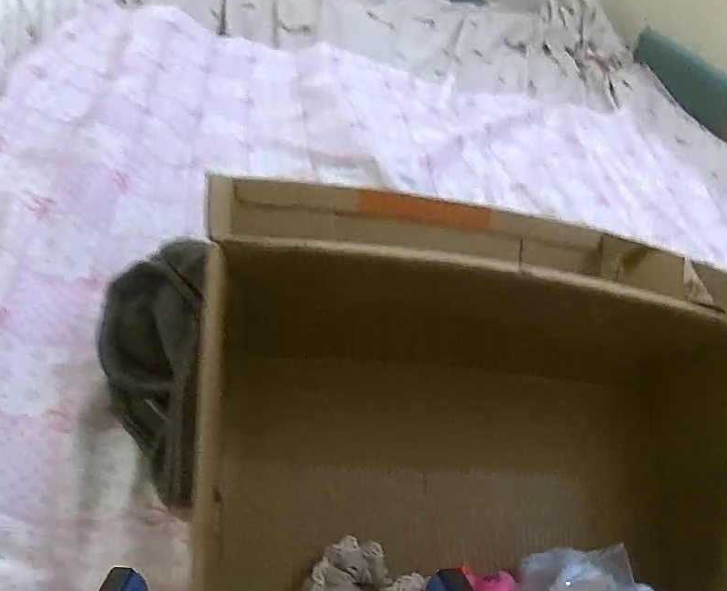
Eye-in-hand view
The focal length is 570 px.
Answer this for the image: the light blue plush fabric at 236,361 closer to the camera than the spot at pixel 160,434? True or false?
There isn't a light blue plush fabric in this view.
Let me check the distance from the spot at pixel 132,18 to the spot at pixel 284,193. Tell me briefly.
Close to 53.4 cm.
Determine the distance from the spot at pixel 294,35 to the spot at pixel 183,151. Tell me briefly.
Roughly 44.6 cm.
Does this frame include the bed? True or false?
True
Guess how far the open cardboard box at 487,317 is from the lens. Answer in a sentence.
It's about 26.1 cm away.
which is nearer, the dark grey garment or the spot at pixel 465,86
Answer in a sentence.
The nearer one is the dark grey garment.
